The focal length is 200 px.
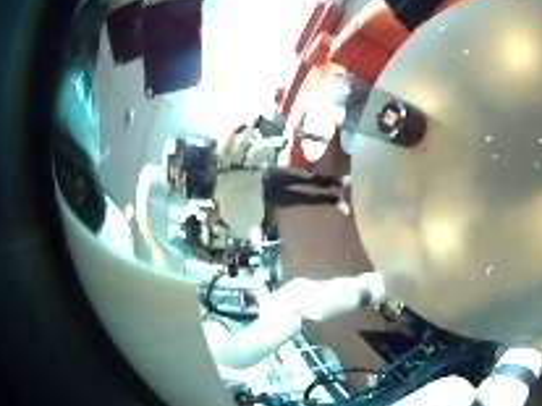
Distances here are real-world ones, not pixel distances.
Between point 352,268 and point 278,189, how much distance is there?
1100mm

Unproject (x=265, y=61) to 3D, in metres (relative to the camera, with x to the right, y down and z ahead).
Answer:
(-0.521, -3.351, 4.580)

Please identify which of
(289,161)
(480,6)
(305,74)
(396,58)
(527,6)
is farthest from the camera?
(305,74)

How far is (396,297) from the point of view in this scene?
0.48 meters

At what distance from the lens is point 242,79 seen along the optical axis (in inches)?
190.43

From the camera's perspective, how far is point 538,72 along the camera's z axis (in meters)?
0.05

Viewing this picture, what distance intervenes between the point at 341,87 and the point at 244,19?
5.26 metres

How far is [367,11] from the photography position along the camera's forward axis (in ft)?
2.98

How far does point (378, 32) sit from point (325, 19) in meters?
3.20

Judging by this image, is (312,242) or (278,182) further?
(312,242)

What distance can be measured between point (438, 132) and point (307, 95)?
2539 millimetres

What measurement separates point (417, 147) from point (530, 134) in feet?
0.93

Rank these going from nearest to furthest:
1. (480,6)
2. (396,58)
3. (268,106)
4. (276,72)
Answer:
(480,6) < (396,58) < (276,72) < (268,106)

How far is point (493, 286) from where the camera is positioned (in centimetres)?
20.8

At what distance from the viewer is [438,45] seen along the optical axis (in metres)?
0.28

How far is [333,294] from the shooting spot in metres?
0.53

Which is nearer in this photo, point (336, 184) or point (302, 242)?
point (336, 184)

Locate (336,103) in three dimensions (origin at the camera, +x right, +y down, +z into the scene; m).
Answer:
(0.114, -0.195, 0.354)

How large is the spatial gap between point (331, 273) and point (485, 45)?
273.5 centimetres

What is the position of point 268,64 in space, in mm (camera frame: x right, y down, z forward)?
(-440, -3308, 4610)

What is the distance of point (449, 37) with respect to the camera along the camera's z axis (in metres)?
0.24

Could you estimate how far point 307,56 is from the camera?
86.87 inches

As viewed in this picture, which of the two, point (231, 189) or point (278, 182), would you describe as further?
point (278, 182)
